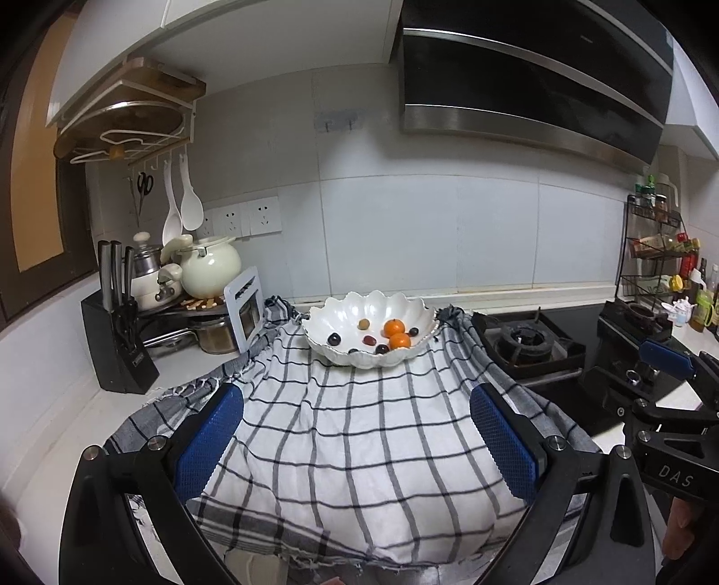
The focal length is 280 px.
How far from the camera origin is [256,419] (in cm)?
40.9

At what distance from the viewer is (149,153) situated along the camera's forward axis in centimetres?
47.3

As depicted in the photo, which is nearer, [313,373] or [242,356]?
[313,373]

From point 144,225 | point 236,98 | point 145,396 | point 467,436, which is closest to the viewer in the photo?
point 467,436

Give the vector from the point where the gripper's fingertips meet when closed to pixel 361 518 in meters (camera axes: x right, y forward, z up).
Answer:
(0.007, 0.116, -0.208)

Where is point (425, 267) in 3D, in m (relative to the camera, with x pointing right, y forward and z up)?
(0.179, 0.699, 0.099)

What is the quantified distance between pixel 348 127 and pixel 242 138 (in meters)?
0.267

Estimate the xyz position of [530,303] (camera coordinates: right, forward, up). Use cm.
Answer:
(51.9, 70.9, 0.5)

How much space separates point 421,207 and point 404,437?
1.702 feet

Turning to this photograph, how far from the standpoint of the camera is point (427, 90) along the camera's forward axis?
41.0cm

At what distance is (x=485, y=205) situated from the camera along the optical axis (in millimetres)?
625

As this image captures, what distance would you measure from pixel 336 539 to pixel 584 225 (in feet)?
3.224

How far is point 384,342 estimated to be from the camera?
593 mm

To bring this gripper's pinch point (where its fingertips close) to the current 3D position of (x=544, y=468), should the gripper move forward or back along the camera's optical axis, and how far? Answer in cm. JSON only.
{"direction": "back", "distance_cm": 7.3}

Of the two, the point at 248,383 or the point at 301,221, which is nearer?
the point at 248,383

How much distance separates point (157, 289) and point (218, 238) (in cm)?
19.9

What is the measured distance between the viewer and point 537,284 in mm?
707

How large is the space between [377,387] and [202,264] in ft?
1.459

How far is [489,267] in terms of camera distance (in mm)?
693

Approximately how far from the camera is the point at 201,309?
1.753 feet

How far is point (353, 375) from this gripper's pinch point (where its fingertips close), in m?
0.385

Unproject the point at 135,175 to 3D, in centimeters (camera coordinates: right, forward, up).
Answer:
(-58.1, 49.0, 34.2)

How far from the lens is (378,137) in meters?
0.569

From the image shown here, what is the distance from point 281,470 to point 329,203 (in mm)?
570

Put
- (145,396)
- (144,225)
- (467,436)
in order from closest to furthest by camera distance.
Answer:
(467,436)
(145,396)
(144,225)

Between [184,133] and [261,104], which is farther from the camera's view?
[261,104]

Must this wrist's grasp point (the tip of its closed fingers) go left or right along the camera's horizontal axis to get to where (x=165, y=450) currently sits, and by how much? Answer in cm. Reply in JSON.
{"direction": "left", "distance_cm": 6.1}
